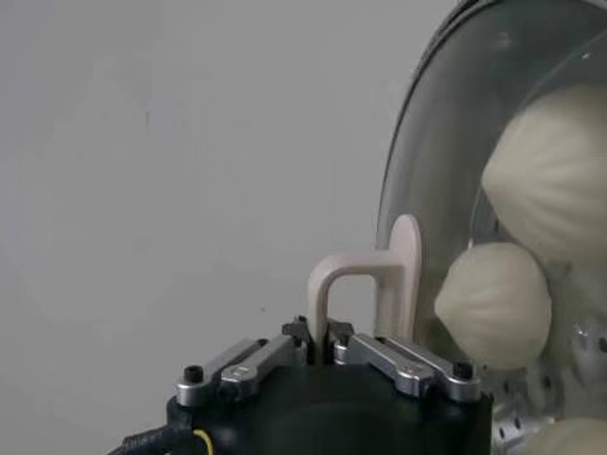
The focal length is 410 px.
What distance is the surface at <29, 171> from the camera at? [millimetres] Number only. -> 472
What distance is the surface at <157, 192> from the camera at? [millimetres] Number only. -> 477
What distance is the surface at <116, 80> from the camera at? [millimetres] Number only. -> 465
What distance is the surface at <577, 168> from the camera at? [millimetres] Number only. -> 162
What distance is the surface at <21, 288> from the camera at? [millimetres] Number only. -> 485
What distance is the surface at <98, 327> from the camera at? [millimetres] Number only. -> 491
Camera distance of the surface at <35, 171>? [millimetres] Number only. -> 472
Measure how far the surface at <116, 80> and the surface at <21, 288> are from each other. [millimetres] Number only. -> 277
